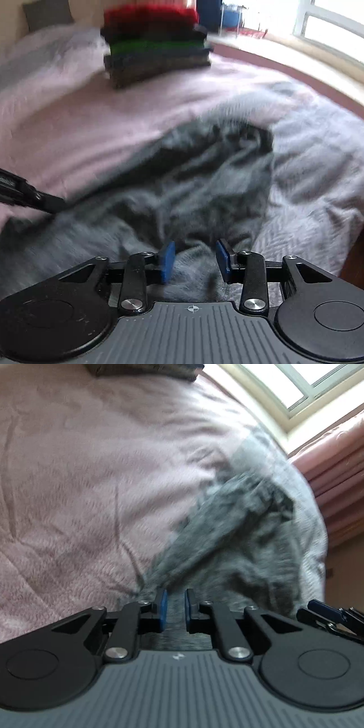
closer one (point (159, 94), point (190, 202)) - Point (190, 202)
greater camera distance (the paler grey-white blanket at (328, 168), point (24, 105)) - Point (24, 105)
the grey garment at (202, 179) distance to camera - 23 centimeters
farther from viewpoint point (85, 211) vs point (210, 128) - Point (210, 128)
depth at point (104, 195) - 23 centimeters
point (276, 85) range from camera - 43 centimeters
